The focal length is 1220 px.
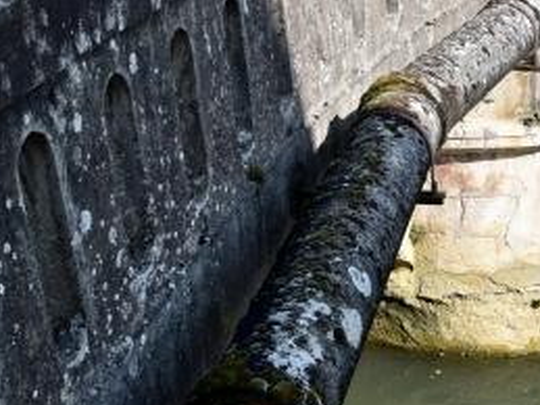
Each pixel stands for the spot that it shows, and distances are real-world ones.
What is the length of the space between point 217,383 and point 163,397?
73cm

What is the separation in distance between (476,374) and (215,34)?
19.3ft

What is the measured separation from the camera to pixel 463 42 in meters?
6.70

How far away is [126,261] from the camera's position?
3.88 m

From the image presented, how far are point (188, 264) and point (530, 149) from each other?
5355mm

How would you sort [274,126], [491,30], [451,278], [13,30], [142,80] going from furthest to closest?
[451,278] → [491,30] → [274,126] → [142,80] → [13,30]

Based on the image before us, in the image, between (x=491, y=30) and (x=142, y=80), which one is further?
(x=491, y=30)

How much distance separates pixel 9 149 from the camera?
322 cm

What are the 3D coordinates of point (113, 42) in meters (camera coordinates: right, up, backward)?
(-0.47, 0.48, -3.74)

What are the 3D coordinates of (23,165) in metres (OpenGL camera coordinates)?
(-0.66, 0.10, -3.39)

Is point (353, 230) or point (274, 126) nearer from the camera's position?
point (353, 230)

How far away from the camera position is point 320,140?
573cm

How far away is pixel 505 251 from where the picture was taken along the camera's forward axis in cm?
952

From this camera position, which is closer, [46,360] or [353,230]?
[46,360]

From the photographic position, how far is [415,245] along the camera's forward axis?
9651 millimetres

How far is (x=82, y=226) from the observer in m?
3.62

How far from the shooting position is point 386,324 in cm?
1012

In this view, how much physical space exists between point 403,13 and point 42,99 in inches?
153

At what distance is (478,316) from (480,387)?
568 mm

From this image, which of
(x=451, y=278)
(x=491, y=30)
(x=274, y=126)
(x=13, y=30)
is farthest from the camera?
(x=451, y=278)

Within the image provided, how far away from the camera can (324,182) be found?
4.89 metres

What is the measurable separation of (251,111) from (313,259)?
38.7 inches

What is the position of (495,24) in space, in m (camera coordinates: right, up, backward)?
(1.33, 1.06, -7.11)
